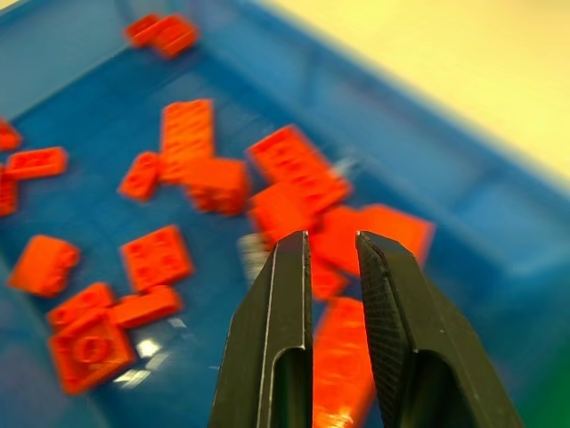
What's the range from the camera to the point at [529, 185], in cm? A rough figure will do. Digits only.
16
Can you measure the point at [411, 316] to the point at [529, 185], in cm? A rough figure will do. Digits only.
13
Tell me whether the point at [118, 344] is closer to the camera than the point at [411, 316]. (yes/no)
no
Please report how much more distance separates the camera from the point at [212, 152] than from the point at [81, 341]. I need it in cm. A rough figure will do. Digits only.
6
